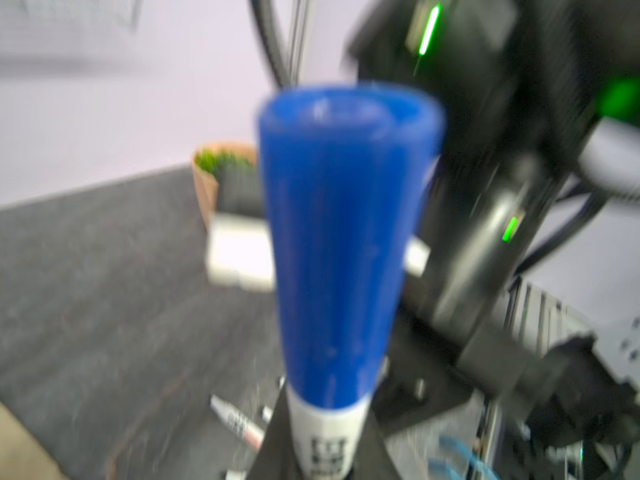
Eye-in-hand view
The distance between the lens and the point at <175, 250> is 435 mm.
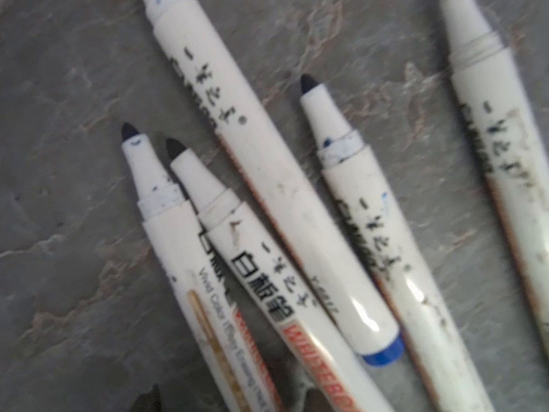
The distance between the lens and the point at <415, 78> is 109 mm.
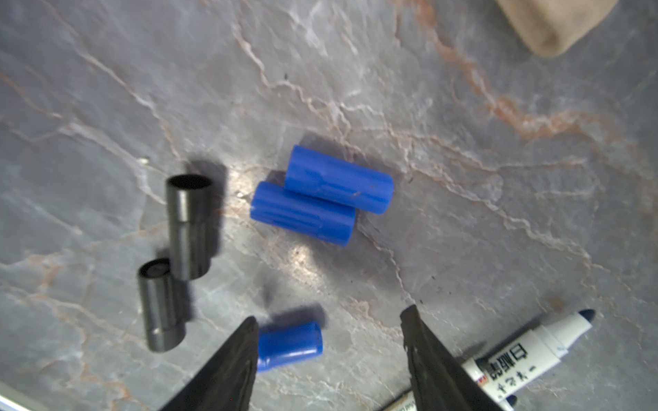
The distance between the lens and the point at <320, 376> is 123 mm.
